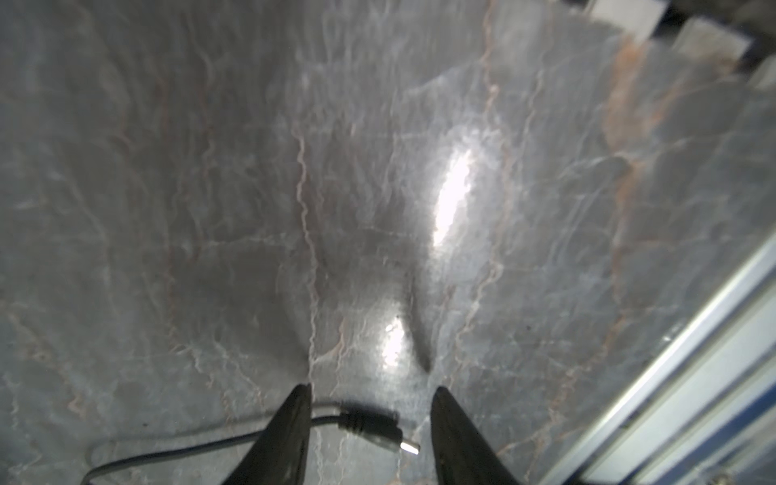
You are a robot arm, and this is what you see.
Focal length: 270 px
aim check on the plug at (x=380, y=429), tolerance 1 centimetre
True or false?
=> False.
